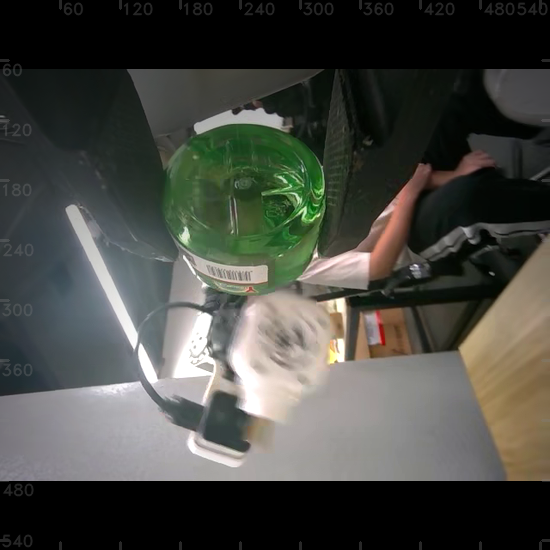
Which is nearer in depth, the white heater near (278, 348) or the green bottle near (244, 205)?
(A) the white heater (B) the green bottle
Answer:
B
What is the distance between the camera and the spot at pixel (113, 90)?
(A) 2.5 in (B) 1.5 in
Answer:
A
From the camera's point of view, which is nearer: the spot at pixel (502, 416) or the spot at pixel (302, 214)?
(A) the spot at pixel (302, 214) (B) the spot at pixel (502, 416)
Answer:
A
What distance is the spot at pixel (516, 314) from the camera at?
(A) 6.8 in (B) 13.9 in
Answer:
B
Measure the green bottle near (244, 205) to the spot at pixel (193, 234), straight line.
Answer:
0.6 in.
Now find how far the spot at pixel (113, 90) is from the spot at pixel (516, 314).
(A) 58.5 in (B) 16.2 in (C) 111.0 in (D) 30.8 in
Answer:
B
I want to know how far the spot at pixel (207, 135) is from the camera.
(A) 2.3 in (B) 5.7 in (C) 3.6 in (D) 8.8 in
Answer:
C
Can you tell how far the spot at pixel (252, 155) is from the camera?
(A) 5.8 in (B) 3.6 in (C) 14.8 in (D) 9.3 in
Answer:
B
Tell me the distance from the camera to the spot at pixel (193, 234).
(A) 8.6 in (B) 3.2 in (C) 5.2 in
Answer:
B
